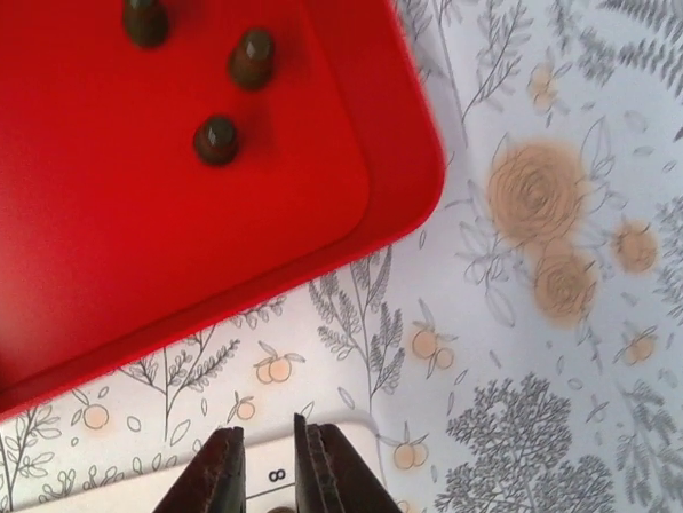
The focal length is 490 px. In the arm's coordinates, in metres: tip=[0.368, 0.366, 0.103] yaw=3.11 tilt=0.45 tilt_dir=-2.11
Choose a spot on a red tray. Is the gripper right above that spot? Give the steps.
Red tray: at (21, 239)
Where the gripper would land: (228, 357)
Offset right in the image ≈ -0.070 m
Offset up in the image ≈ 0.045 m
Image right, in the arm's axes = (cos(yaw), sin(yaw)) = (cos(3.11), sin(3.11)) = (-1.000, 0.032)
Image up, in the arm's axes = (-sin(yaw), cos(yaw)) = (-0.032, -1.000)
Move = offset right × image right + offset up × image up = -0.070 × (-1.000, 0.032) + 0.045 × (-0.032, -1.000) = (0.069, -0.047) m
Goal = tip + move = (0.368, 0.366) + (0.069, -0.047) = (0.437, 0.319) m
Length of the move = √(0.069² + (-0.047)²) = 0.083 m
Lined up (within 0.02 m)? 0.083 ≥ 0.02, so no
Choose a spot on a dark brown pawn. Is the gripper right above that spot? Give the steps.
Dark brown pawn: at (249, 60)
Where the gripper would land: (228, 357)
Offset right in the image ≈ 0.006 m
Offset up in the image ≈ 0.102 m
Image right, in the arm's axes = (cos(yaw), sin(yaw)) = (cos(3.11), sin(3.11)) = (-1.000, 0.032)
Image up, in the arm's axes = (-sin(yaw), cos(yaw)) = (-0.032, -1.000)
Move = offset right × image right + offset up × image up = 0.006 × (-1.000, 0.032) + 0.102 × (-0.032, -1.000) = (-0.009, -0.102) m
Goal = tip + move = (0.368, 0.366) + (-0.009, -0.102) = (0.359, 0.264) m
Length of the move = √((-0.009)² + (-0.102)²) = 0.102 m
Lined up (within 0.02 m)? 0.102 ≥ 0.02, so no
